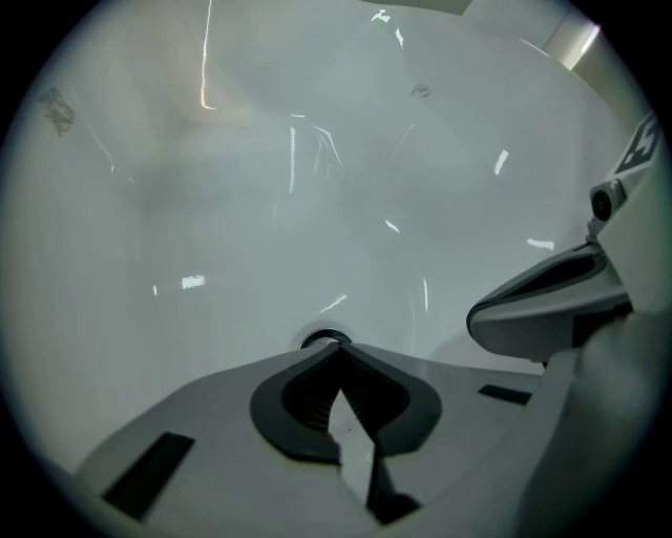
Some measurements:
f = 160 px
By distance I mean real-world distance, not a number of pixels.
d(the point at column 221, row 331, the point at column 246, row 227): 131mm
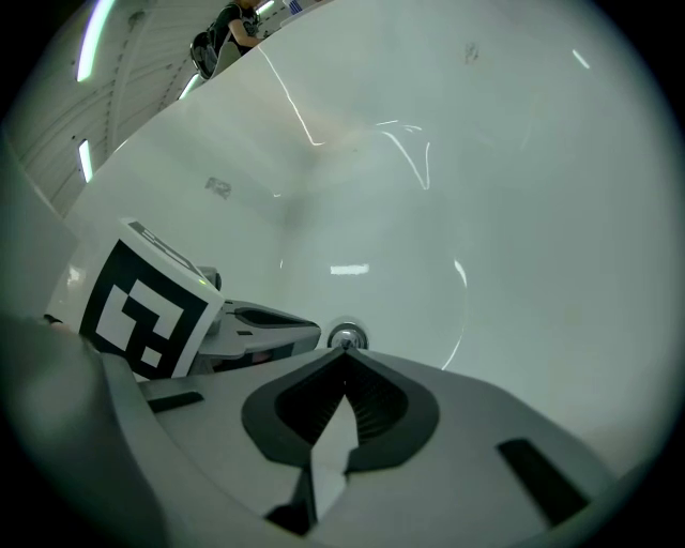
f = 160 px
d(the point at column 454, row 287, the point at column 463, row 361): 93mm
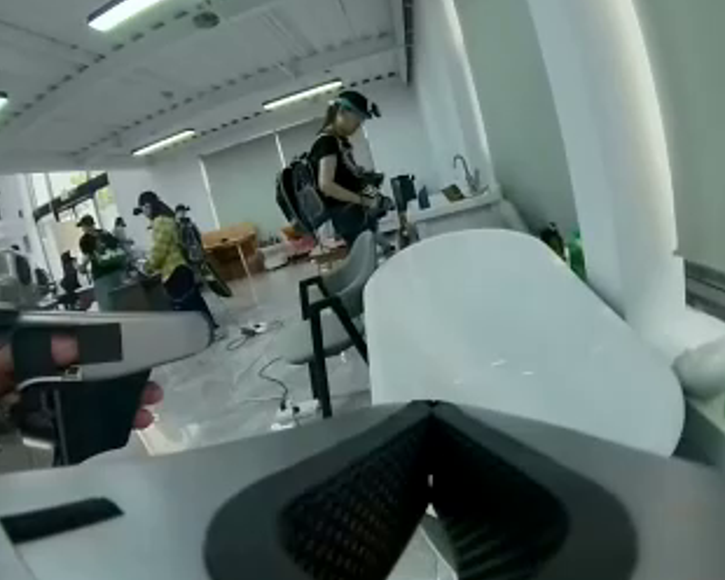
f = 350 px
d(the point at column 199, row 92, the point at column 508, row 272): 4740mm
